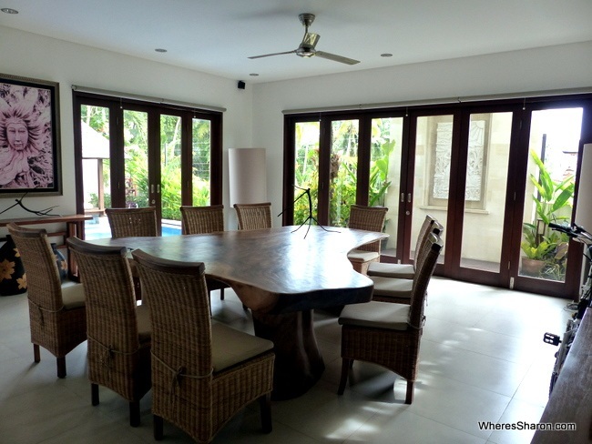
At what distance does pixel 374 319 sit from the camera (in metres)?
2.49

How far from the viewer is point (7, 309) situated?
3914 mm

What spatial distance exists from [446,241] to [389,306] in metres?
3.05

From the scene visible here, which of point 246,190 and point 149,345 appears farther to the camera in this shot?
point 246,190

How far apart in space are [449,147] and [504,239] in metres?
1.29

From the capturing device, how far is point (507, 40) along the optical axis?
442cm

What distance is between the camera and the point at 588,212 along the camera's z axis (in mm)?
3748

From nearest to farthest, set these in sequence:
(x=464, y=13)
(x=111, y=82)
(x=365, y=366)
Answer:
(x=365, y=366) → (x=464, y=13) → (x=111, y=82)

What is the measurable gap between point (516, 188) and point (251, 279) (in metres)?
3.98

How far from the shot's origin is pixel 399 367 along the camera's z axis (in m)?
2.48

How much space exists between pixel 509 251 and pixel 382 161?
6.40ft

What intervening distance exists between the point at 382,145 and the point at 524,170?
1793mm

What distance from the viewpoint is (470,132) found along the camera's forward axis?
207 inches

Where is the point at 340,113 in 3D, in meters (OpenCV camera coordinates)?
(0.63, -1.55, 6.21)

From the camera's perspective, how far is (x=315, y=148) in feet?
21.6

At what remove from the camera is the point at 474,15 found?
371cm

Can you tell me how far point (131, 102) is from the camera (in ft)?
18.0

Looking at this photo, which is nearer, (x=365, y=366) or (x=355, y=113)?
(x=365, y=366)

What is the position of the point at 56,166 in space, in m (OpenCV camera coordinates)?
(-2.64, -0.62, 4.80)

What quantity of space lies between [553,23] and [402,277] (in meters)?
2.64

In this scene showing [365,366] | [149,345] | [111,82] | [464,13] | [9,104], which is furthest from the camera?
[111,82]

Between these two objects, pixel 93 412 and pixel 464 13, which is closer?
pixel 93 412

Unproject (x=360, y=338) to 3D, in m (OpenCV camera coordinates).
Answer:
(0.37, 0.67, 2.52)
